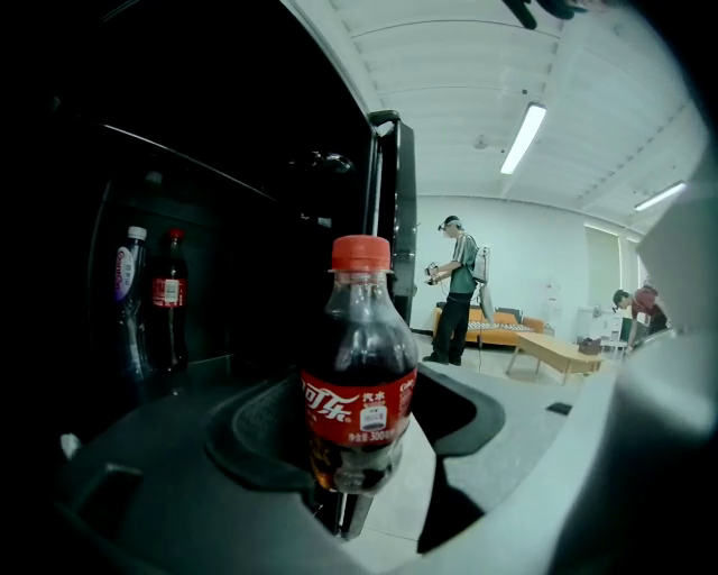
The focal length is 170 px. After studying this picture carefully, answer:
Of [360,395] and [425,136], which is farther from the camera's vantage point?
[425,136]

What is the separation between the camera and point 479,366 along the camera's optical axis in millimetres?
1573

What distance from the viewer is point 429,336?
283.4 cm

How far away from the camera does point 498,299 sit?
8.225 feet

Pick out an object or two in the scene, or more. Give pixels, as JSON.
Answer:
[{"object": "Coca-Cola soda bottle", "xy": [359, 383]}]

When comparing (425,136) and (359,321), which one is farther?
(425,136)

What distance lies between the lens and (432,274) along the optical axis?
1.751m

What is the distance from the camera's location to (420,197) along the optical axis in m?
3.121

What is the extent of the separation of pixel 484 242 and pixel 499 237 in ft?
1.089

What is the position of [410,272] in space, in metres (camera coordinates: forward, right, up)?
(0.217, 0.069, 0.016)

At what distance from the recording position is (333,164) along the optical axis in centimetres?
20.7

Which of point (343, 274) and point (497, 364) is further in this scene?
point (497, 364)

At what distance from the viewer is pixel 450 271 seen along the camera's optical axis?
163.9 centimetres

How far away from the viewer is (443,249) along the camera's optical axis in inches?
115.06

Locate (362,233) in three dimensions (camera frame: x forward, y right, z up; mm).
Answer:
(213, 7, 67)

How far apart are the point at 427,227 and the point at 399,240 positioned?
10.815ft

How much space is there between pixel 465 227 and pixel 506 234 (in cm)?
81.6

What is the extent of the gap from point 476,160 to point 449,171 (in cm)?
52.9
